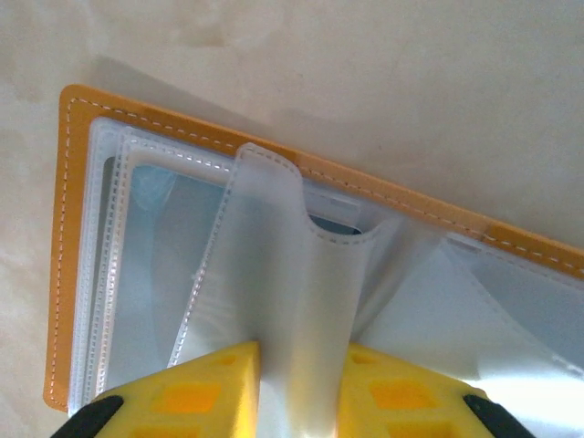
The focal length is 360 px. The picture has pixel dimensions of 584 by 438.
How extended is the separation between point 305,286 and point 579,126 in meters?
0.062

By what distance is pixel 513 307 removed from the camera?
3.00 inches

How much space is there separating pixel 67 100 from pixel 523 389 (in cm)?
13.0

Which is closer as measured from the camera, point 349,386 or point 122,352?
point 349,386

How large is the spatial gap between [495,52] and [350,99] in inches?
1.13

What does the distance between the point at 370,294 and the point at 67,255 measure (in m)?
0.082

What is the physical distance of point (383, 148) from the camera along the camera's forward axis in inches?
3.10

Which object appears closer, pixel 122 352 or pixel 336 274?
pixel 336 274

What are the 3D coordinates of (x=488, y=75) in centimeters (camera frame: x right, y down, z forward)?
(3.9, -2.9, 7.0)

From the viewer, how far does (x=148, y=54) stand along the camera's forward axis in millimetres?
86

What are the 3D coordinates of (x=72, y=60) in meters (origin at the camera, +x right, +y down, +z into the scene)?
(-0.057, -0.042, 0.092)

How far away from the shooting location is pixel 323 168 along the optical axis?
0.267 feet

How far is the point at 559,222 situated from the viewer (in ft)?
0.242

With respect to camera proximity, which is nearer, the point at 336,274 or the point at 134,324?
the point at 336,274

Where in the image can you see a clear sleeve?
(274, 265)

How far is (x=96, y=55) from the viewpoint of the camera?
0.295ft

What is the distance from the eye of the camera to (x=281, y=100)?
0.082 m

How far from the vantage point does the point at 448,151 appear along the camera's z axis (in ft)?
0.248
